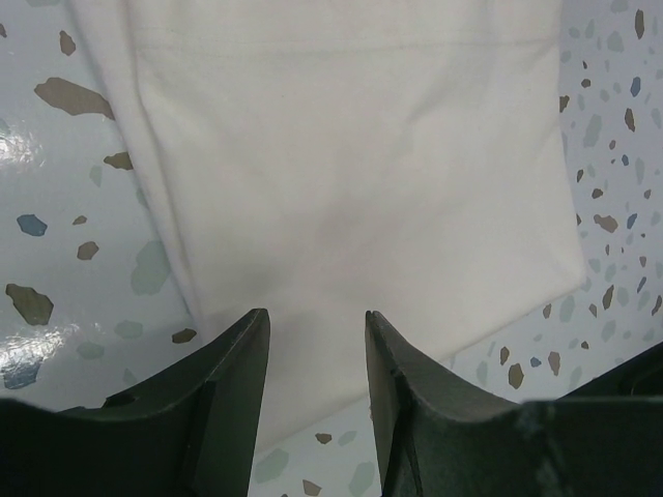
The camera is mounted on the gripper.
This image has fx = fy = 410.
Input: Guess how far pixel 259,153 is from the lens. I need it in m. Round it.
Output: 0.19
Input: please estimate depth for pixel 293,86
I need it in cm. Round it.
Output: 19
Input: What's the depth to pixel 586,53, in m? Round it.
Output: 0.28
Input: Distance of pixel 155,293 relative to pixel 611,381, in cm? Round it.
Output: 35
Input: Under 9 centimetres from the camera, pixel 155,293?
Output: no
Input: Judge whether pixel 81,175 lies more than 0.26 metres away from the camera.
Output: no
